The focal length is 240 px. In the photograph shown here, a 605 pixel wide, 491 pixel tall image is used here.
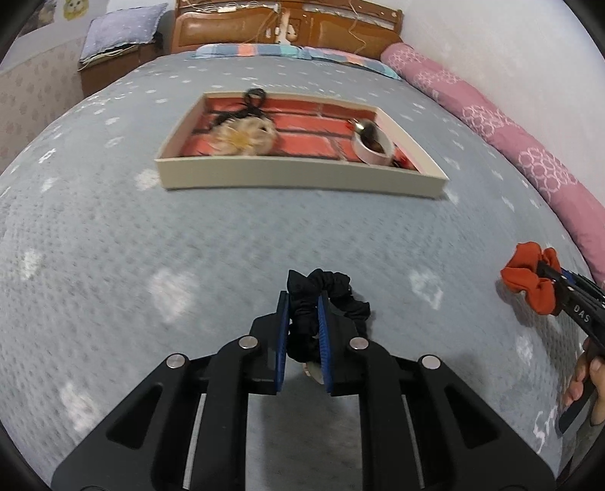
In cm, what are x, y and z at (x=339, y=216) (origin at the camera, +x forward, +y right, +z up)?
(21.7, 3.4, 2.7)

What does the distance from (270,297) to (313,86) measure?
0.642m

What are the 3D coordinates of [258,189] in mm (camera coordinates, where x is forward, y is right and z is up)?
(223, -43, 54)

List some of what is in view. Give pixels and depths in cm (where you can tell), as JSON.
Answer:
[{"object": "red brick-pattern floor", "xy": [306, 145], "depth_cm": 29.3}, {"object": "pale flower hair tie", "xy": [242, 137]}, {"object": "small white bowl", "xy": [373, 146]}, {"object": "black scrunchie", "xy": [333, 291]}]

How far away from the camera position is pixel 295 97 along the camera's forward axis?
1.181 feet

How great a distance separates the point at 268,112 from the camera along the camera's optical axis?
1.170 ft

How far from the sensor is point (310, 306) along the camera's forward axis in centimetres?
11.2

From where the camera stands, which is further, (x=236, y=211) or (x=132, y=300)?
(x=236, y=211)

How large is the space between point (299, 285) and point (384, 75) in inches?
61.77

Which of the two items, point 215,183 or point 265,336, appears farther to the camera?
point 215,183

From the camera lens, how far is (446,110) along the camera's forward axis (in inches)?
33.24

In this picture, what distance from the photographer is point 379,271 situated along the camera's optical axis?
18.4 centimetres

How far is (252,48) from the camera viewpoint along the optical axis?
978 mm

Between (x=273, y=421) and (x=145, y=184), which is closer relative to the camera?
(x=273, y=421)

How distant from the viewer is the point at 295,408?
0.113 meters

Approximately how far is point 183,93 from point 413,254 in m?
0.590

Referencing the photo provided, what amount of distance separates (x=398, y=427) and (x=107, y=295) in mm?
191

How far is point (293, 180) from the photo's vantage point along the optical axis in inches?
8.82
